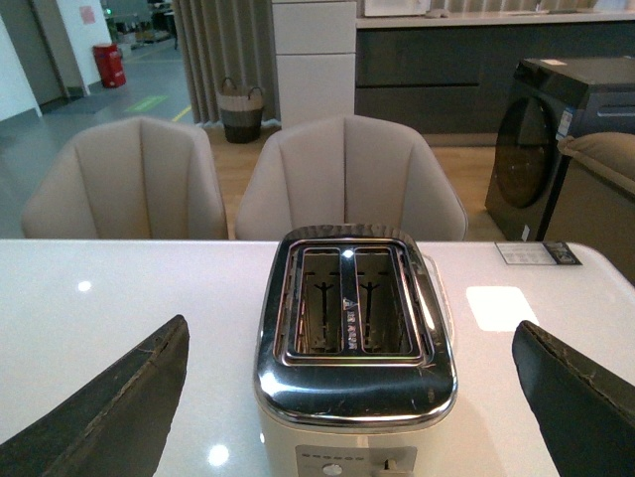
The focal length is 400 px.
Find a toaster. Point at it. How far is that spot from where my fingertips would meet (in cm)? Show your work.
Where the fingertips would meet: pixel (348, 331), depth: about 10.0 cm
Toaster: pixel (355, 372), depth: about 28.5 cm
Forward = object depth - fingertip depth = 28.5 - 10.0 = 18.5 cm
Right of the fingertips: about 2.0 cm
Down from the fingertips: about 7.1 cm
Total distance = sqrt(forward^2 + right^2 + down^2) = sqrt(18.5^2 + 2.0^2 + 7.1^2) = 19.9 cm
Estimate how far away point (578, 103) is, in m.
1.518
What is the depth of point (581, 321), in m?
0.597
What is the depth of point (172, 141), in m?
0.930
